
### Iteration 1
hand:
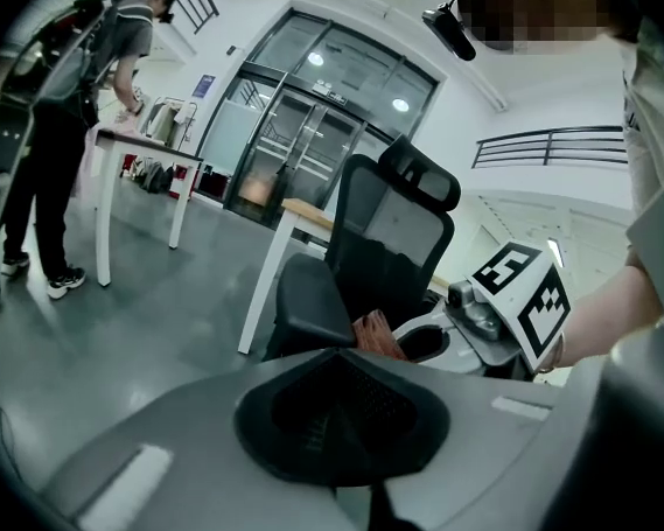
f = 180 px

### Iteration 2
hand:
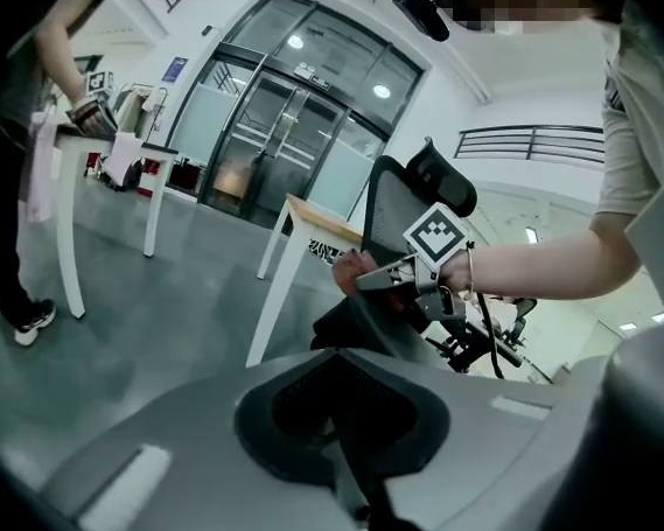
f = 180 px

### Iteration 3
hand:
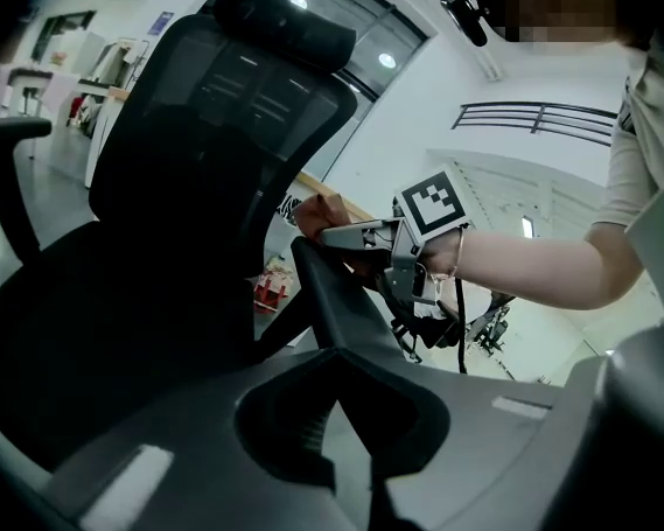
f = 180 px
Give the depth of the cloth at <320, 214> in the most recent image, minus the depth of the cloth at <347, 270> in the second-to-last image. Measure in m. -0.06 metres
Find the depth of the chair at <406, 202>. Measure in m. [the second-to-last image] Roughly 0.50 metres
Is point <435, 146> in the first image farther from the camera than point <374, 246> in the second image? Yes
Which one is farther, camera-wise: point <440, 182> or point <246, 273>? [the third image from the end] Point <246, 273>
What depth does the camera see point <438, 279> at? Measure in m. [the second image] Roughly 0.21 metres
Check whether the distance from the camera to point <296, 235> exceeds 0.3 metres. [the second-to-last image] Yes
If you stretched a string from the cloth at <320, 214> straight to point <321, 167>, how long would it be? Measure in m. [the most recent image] Roughly 2.95 metres
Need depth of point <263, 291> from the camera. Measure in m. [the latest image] Roughly 0.94 metres
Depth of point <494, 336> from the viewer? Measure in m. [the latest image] Roughly 3.52 metres
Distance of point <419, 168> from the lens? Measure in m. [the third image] Roughly 2.74 metres
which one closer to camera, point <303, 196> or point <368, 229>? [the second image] Point <368, 229>
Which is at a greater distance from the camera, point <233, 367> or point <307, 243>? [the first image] Point <307, 243>
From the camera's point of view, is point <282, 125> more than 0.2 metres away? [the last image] Yes
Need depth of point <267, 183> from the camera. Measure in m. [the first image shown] Roughly 2.82 metres
